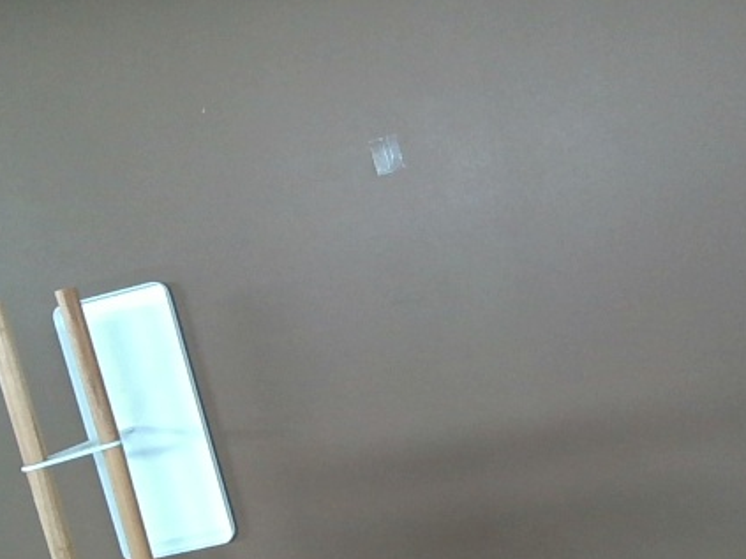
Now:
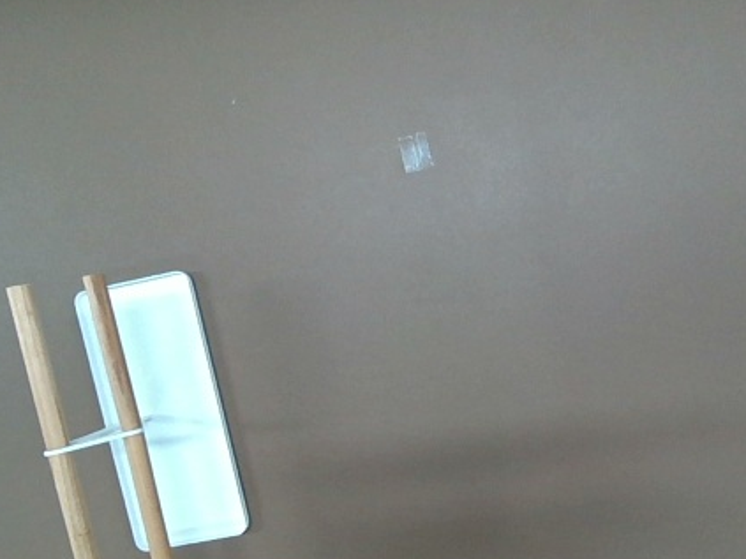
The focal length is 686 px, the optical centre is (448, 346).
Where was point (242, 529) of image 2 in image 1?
[228, 538]
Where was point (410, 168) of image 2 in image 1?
[381, 170]
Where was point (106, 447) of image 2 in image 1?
[89, 459]
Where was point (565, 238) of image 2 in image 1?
[539, 235]
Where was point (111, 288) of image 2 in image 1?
[86, 302]
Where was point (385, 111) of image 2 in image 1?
[354, 115]
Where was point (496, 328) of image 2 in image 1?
[474, 328]
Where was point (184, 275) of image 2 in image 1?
[160, 286]
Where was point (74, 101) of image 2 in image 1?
[45, 116]
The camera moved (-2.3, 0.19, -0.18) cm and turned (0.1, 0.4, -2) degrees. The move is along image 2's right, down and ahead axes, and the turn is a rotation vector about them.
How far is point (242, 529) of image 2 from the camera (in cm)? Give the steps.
Match in image 1: (228, 538)
Lens distortion: small
Corrected for the turn = (228, 538) rotated by (-0.1, -0.4, 2) degrees = (216, 532)
Shift in x = 216 - 242 = -26 px
Pixels from centre = 216 - 448 = -232 px
Depth = (focal length · move right - pixels from centre · move ahead) / shift = (686 · (-2.3) - (-232) · (-0.18)) / (-26) = (-1577.8 - 41.76) / (-26) = -1619.56 / (-26) = 62.3 cm
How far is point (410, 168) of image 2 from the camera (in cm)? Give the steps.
Match in image 1: (381, 170)
Lens distortion: small
Corrected for the turn = (381, 170) rotated by (-0.1, -0.4, 2) degrees = (382, 169)
Shift in x = 382 - 410 = -28 px
Pixels from centre = 382 - 448 = -66 px
Depth = (focal length · move right - pixels from centre · move ahead) / shift = (686 · (-2.3) - (-66) · (-0.18)) / (-28) = (-1577.8 - 11.88) / (-28) = -1589.68 / (-28) = 56.8 cm
